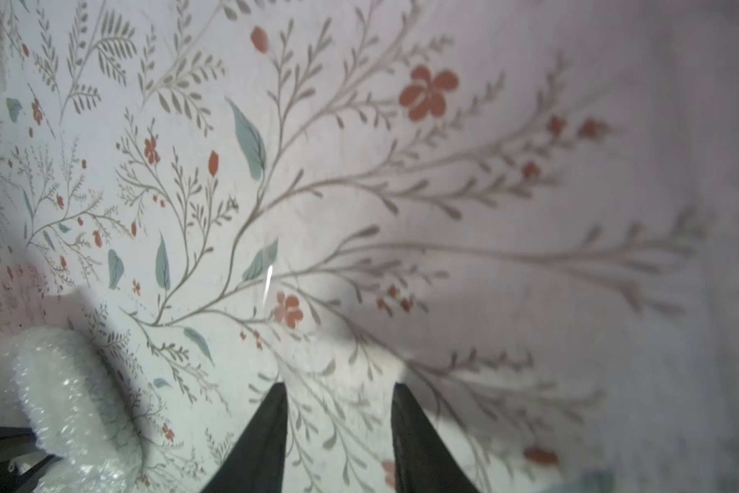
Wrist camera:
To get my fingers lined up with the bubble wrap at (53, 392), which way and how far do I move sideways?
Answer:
19.9 cm to the left.
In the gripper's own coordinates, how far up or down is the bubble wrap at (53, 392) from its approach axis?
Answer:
8.4 cm down.
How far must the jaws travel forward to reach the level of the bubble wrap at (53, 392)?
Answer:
About 6.5 cm.
